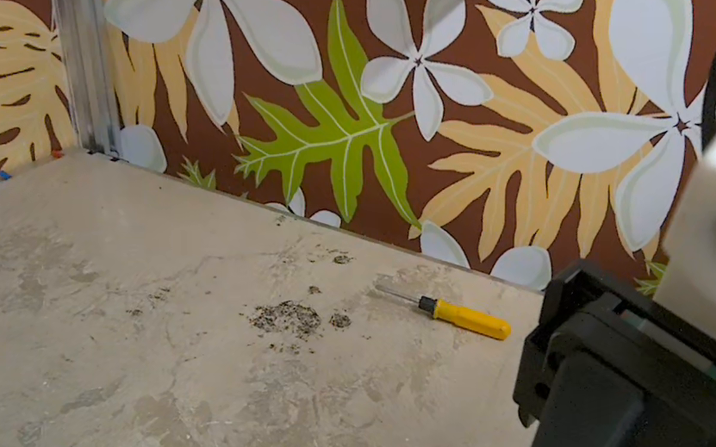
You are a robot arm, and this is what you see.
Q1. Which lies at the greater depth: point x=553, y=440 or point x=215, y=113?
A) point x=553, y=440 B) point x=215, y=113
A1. B

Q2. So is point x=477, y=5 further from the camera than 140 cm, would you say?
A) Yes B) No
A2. B

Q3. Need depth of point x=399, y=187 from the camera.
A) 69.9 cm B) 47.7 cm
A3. A

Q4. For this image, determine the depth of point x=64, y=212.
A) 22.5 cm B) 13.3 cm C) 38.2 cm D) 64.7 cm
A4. D

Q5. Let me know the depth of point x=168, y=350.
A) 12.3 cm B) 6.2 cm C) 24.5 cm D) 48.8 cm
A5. D

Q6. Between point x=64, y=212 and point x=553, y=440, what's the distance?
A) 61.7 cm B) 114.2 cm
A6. A

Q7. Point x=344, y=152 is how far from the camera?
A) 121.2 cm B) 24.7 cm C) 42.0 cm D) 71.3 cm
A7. D

